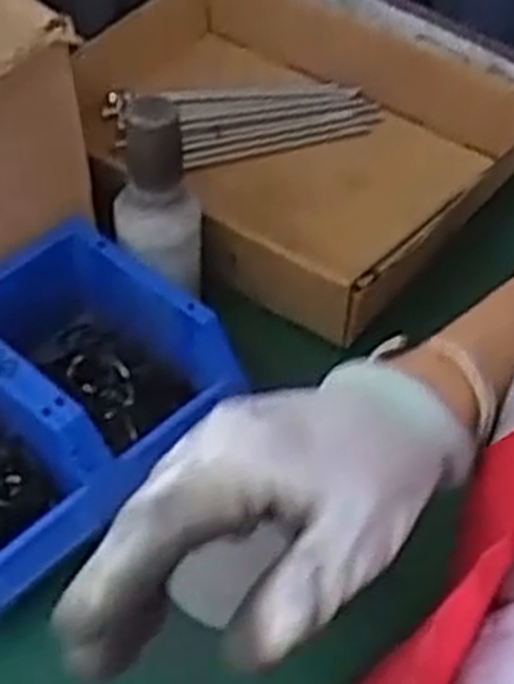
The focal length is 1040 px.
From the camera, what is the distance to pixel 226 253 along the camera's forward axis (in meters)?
0.682

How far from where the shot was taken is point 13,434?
576 mm

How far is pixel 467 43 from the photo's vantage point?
787 mm

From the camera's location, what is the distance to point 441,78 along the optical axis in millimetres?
812

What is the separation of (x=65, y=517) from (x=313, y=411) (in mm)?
227

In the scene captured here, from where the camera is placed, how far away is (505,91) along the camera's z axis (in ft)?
2.536

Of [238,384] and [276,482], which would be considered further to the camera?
[238,384]

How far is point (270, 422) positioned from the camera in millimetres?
335

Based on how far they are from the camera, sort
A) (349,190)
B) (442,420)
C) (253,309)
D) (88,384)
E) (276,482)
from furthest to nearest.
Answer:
1. (349,190)
2. (253,309)
3. (88,384)
4. (442,420)
5. (276,482)

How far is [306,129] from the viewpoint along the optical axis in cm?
81.0

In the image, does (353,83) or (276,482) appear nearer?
(276,482)

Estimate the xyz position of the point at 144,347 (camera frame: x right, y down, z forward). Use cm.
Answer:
(-6.9, 0.4, 63.9)

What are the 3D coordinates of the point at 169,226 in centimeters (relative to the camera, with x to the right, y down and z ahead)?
(-5.2, -6.7, 62.0)

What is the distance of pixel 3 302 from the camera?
609 millimetres

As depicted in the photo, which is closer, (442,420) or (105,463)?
(442,420)

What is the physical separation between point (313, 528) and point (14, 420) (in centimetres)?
28.4

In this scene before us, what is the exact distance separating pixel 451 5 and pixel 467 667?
32.53 inches

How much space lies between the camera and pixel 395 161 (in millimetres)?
794

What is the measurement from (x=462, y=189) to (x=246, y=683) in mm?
405

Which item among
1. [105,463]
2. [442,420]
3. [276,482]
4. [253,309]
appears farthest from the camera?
[253,309]

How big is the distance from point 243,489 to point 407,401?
0.081m

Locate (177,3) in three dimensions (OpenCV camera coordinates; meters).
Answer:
(-0.064, -0.266, 0.858)

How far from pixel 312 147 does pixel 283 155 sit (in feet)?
0.083
